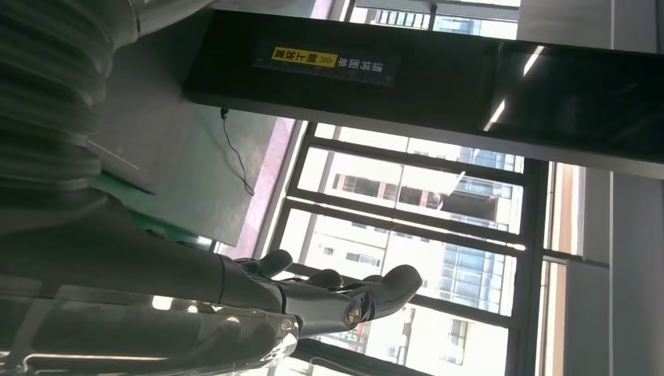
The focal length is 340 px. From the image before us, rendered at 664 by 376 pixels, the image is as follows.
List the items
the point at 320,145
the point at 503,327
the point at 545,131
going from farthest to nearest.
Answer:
the point at 320,145 → the point at 503,327 → the point at 545,131

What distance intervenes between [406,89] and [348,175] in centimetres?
254.2

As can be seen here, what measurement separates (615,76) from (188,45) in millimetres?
569

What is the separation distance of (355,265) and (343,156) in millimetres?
996

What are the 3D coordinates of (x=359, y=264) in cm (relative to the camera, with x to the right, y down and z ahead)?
(22.2, 56.6, 265.4)

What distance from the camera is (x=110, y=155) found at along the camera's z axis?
0.390m

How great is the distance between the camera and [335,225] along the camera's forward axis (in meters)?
2.790

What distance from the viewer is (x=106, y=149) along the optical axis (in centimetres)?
38.2

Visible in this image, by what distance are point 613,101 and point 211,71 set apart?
53.0 cm

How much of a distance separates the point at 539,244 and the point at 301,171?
1905mm

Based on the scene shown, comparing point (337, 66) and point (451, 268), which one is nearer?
point (337, 66)

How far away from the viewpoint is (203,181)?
637 mm

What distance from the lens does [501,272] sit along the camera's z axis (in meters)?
2.397

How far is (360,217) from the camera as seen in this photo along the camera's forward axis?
2.779 metres

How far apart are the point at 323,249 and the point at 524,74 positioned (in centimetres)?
240.4

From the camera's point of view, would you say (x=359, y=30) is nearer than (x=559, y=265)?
Yes

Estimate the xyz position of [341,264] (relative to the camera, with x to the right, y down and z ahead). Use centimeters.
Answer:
(8.7, 57.0, 267.3)

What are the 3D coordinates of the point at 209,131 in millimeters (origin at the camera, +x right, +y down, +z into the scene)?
(-223, -111, 617)

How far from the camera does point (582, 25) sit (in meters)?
2.562

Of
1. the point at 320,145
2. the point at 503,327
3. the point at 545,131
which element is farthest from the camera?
the point at 320,145

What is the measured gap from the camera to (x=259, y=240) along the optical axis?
2.618 meters

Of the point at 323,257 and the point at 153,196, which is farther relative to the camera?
the point at 323,257

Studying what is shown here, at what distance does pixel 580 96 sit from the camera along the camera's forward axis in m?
0.415
